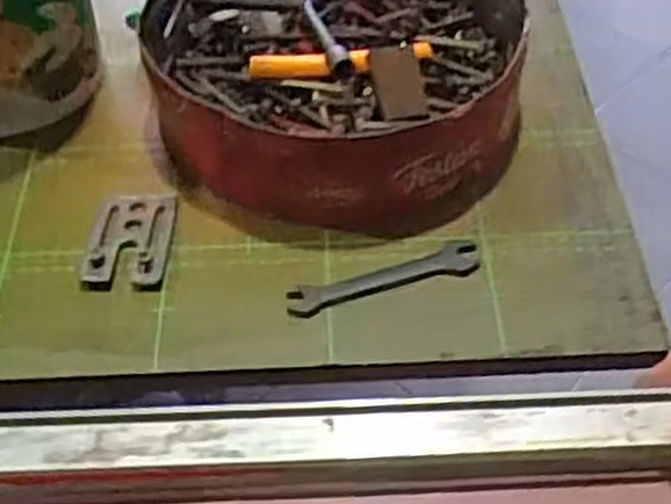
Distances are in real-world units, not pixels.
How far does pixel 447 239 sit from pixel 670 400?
180mm

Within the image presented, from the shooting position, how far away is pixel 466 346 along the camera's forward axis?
0.528m

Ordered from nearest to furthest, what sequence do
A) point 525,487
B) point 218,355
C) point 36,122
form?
point 525,487 < point 218,355 < point 36,122

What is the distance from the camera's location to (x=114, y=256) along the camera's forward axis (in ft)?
1.892

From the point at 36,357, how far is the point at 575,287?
0.324 metres

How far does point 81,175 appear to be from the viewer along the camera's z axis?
0.656 metres

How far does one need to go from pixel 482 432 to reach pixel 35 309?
28.0 cm

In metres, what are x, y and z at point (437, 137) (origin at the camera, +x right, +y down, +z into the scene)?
(0.064, -0.070, 0.571)

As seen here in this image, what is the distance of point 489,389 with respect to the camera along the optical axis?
0.531 meters

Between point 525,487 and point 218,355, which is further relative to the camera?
point 218,355

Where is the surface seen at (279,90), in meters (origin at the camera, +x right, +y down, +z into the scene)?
(-0.038, -0.112, 0.650)

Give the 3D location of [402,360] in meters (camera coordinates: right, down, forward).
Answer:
(0.040, 0.064, 0.525)

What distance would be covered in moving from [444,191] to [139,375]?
0.750 feet

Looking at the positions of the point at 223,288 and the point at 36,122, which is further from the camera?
the point at 36,122

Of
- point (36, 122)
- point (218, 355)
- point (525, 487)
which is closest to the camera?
point (525, 487)

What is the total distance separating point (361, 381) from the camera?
52.5cm

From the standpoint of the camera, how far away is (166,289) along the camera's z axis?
1.843 feet

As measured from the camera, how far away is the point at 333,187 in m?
0.570

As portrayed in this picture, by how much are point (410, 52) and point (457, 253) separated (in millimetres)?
168

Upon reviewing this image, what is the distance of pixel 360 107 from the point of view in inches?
25.12

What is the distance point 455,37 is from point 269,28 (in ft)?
0.455

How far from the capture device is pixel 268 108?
645 millimetres
